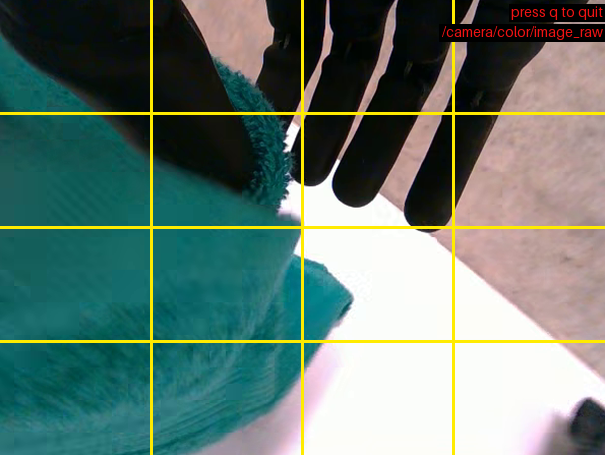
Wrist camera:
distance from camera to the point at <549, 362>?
0.553 meters
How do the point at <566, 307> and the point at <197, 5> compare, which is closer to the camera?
the point at <566, 307>
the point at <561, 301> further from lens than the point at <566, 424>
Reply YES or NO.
YES
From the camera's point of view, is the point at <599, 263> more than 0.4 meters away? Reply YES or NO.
YES
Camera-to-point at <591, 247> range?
0.570 meters
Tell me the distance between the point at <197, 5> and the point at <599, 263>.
0.863 meters
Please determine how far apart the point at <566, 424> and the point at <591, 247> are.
0.254 meters
